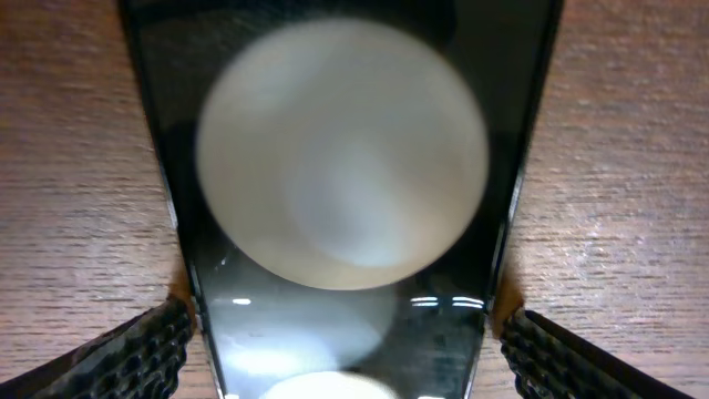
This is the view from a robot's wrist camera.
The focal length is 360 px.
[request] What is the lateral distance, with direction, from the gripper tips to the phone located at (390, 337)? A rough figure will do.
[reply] 1 cm right
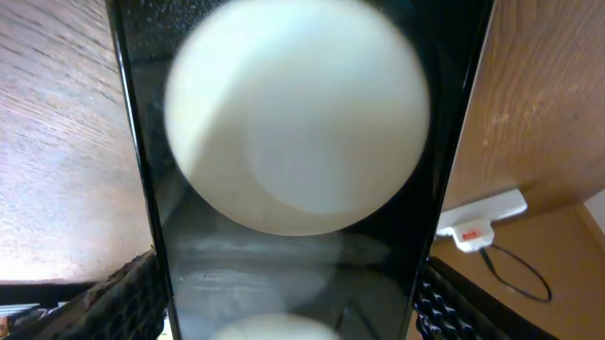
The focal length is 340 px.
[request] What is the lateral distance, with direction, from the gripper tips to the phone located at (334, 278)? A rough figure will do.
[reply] 1 cm right
